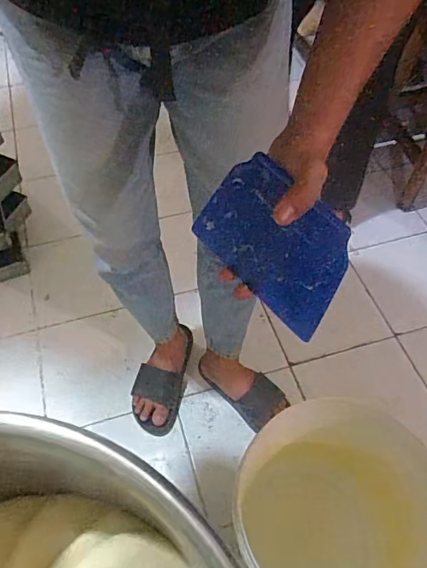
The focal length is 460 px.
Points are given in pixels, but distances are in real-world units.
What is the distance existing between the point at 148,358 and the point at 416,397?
0.665m

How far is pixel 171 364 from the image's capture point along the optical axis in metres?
1.104

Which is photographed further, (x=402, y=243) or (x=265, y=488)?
(x=402, y=243)

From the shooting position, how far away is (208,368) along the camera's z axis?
1072 mm

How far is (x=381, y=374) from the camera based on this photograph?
1.198m

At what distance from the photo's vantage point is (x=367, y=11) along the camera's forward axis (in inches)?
15.79

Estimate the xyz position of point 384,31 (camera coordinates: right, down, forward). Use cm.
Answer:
(14.9, -21.9, 40.9)

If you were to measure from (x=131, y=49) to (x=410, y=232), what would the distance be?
4.090 feet

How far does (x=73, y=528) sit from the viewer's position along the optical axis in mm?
509

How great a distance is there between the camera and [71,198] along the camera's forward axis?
711 mm

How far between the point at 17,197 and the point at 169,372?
0.739 metres

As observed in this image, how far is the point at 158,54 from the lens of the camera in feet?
1.840

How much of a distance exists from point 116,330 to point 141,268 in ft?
1.329

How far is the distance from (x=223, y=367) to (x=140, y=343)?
0.267 m

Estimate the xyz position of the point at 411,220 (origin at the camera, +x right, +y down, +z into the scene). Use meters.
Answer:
(0.656, -0.208, 1.547)

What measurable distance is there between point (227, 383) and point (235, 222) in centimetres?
63.4

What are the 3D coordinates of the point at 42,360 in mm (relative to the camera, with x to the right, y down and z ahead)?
(-436, 196, 1180)

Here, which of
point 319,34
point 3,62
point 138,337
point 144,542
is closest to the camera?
point 319,34

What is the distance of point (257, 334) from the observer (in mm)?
1222

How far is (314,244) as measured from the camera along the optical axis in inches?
16.35

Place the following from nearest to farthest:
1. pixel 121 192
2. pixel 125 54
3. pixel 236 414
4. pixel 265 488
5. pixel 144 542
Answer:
pixel 144 542 < pixel 125 54 < pixel 121 192 < pixel 265 488 < pixel 236 414

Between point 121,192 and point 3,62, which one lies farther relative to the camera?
point 3,62

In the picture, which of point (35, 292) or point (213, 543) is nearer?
point (213, 543)
